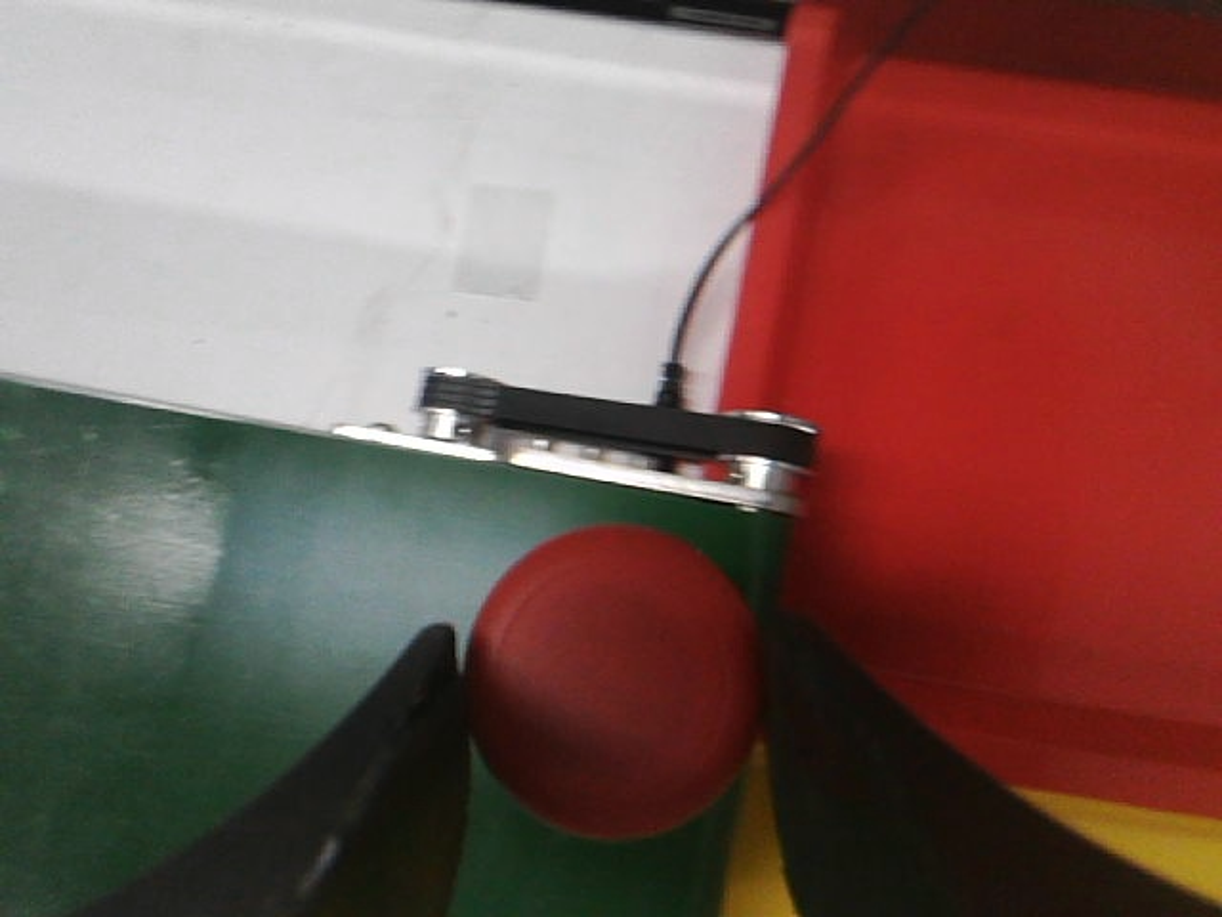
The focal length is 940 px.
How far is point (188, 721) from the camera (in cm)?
24.6
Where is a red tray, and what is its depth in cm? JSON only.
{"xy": [982, 295], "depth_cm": 32.1}
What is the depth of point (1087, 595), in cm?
30.3
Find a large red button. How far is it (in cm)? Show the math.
Position in the image: (613, 658)
Edges: (612, 526), (612, 837)
Size in the image = 837 - 526 = 311 px
Actual size ≈ 3.6 cm
Distance = focal length · actual size / size in the image = 940 · 3.6 / 311 = 10.9 cm
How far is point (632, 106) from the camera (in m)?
0.341
